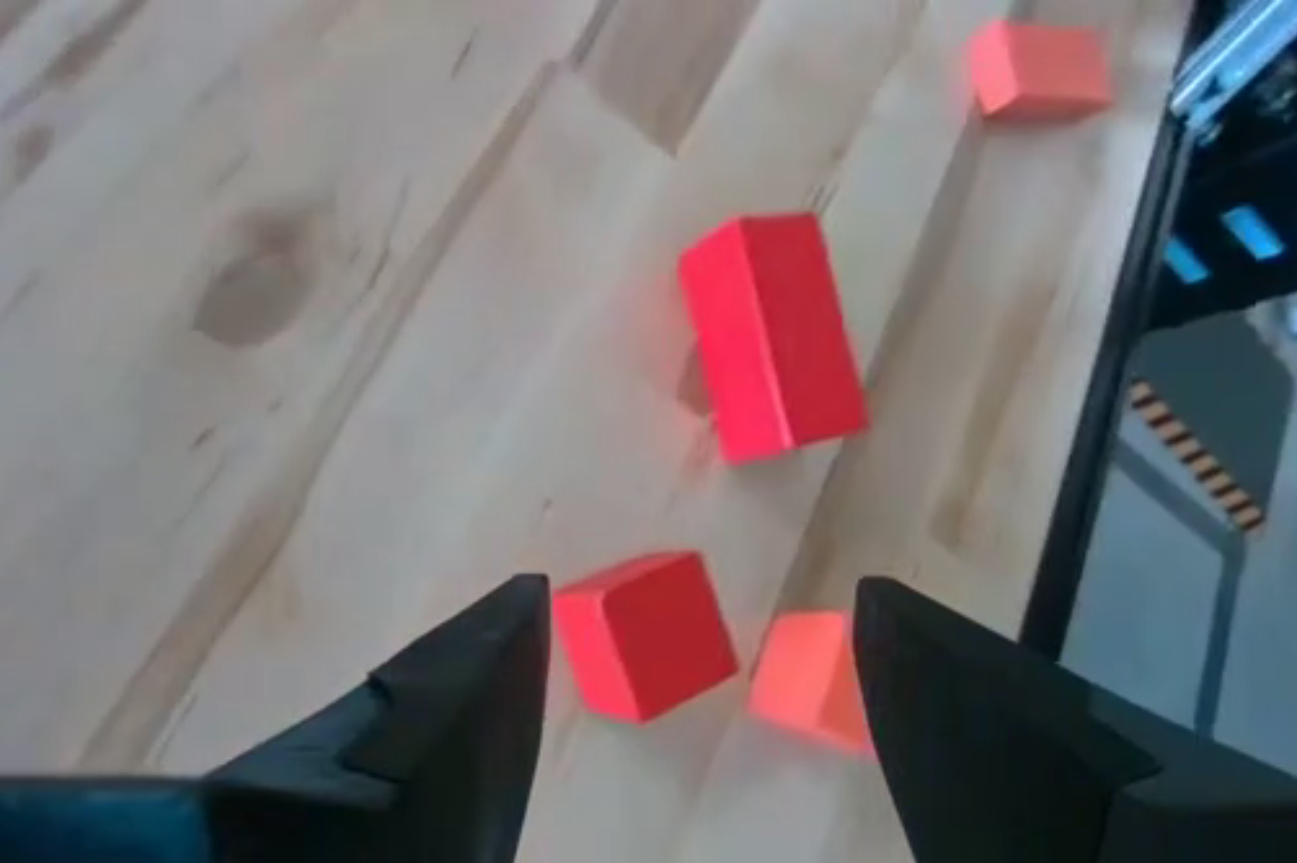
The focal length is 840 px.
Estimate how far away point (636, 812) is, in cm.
21.1
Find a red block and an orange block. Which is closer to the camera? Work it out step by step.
Red block: pixel (781, 373), depth ~ 21.4 cm
Orange block: pixel (1039, 73), depth ~ 30.7 cm
Depths: 21.4 < 30.7
Closer: red block
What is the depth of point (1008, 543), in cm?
28.6
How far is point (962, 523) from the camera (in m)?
0.28
